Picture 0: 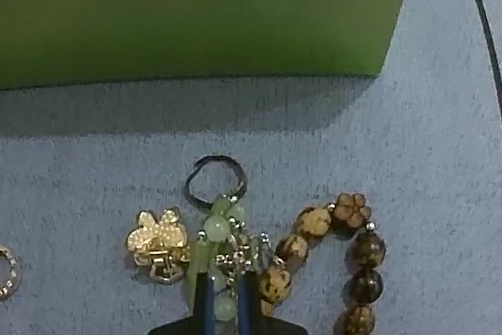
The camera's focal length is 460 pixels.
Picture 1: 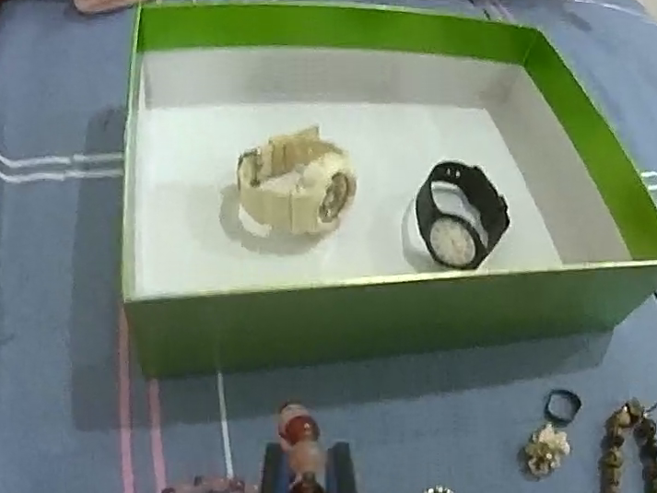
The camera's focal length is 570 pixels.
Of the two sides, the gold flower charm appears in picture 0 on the left.
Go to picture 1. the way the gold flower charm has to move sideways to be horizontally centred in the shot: left.
